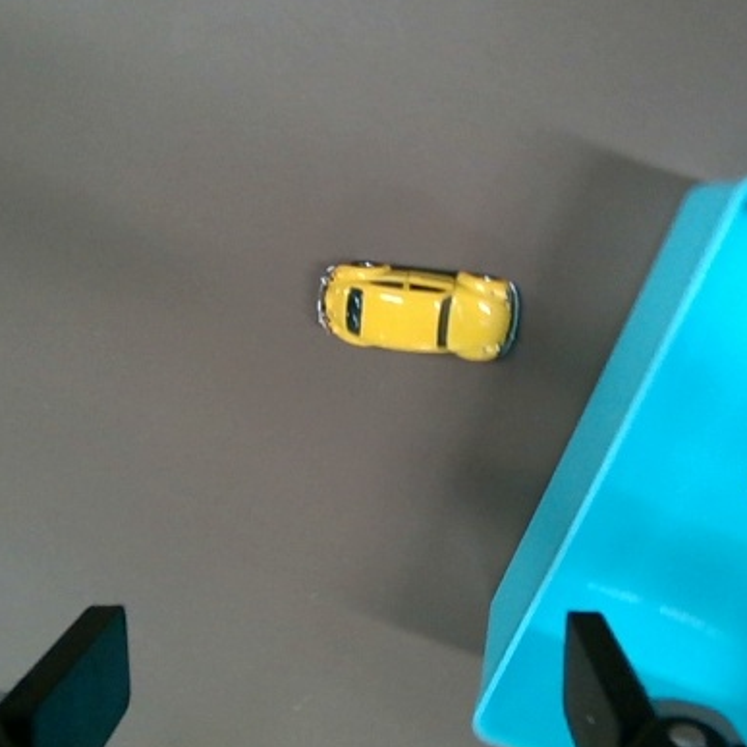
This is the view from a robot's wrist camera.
The true width of the car is 46 mm.
A ruler laid along the car would read about 113 mm.
